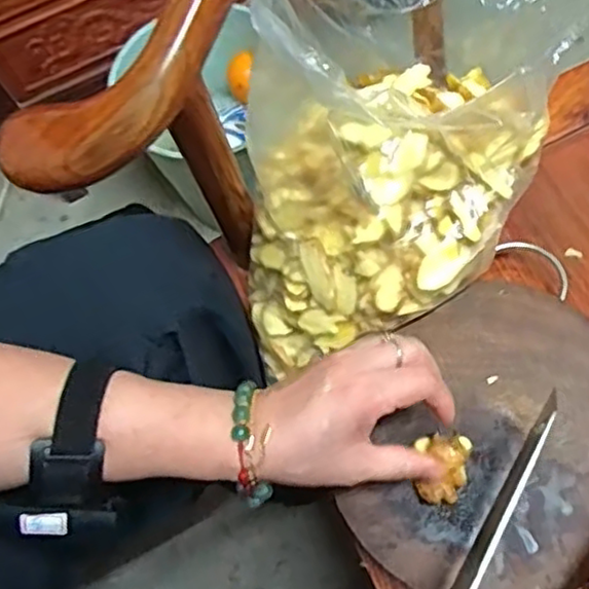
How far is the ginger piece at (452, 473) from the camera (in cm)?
45.7
